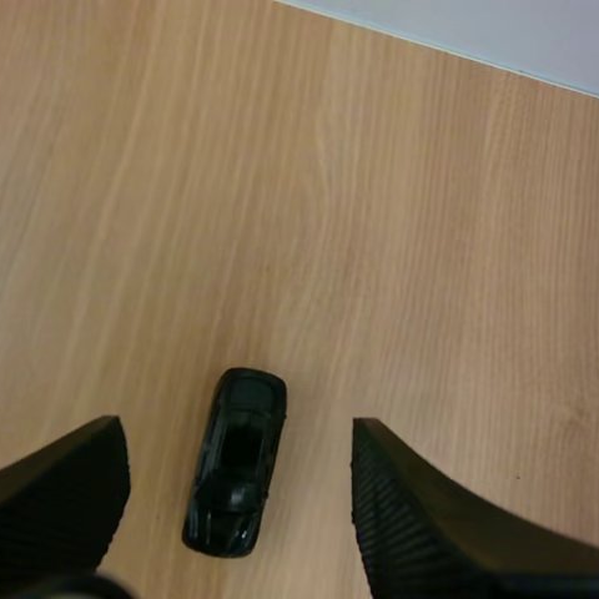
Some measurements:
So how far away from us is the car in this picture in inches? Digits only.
6.6
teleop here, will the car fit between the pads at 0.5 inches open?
No
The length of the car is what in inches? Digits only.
2.6
